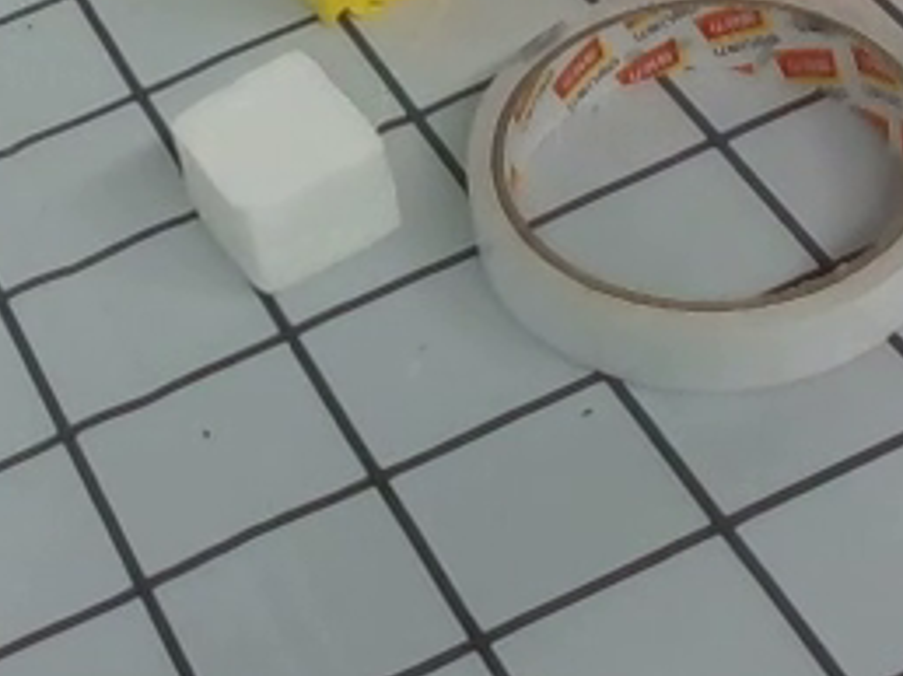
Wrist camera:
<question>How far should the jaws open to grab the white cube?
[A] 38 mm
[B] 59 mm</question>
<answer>A</answer>
